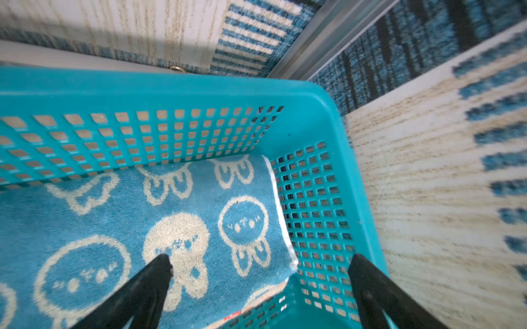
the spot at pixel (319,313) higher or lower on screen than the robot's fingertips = lower
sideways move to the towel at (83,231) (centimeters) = 12.4 left
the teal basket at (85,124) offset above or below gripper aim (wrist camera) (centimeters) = 5.9 up
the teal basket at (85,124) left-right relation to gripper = left
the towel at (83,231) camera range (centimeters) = 13.1
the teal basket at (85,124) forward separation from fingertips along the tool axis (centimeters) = 4.1
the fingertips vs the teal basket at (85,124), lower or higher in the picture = lower
